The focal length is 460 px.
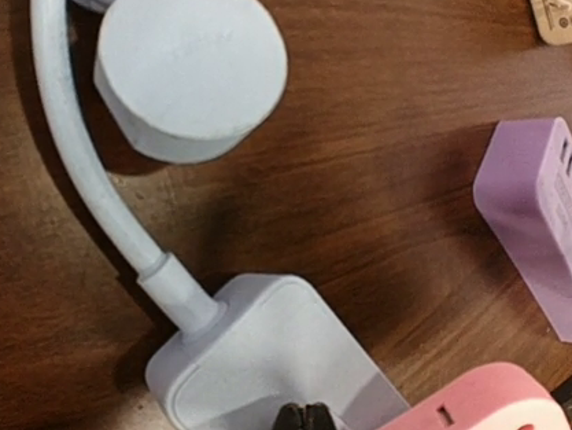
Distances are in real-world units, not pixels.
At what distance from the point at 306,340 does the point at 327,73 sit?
8.1 centimetres

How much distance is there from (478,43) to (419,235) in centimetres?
9.6

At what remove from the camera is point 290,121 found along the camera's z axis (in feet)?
0.43

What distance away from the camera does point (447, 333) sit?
0.588ft

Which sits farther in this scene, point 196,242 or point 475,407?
point 196,242

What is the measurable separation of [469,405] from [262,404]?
0.146 ft

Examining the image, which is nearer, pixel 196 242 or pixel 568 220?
pixel 196 242

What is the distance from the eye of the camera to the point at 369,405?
0.371 ft

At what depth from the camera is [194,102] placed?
0.243 ft

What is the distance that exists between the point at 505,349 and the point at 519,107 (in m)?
0.12

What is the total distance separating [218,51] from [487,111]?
0.15 metres

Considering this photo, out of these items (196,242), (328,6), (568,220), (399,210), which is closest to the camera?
(196,242)

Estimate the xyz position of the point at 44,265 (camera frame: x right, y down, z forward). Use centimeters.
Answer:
(-5.5, 1.2, 9.6)

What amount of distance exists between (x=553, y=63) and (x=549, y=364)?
0.19 meters

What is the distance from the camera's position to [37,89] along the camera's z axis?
9.3 cm

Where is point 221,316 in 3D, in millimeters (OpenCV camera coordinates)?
(-14, 22, 99)

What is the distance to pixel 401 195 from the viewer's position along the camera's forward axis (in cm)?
16.0

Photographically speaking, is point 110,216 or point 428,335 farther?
point 428,335

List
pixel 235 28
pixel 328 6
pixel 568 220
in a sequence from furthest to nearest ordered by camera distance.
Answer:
pixel 568 220 > pixel 328 6 > pixel 235 28

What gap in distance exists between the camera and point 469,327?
18.9cm

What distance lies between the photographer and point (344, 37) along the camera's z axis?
5.61 inches

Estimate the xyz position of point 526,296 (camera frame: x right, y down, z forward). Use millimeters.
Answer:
(126, 44, 219)

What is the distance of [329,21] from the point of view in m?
0.14
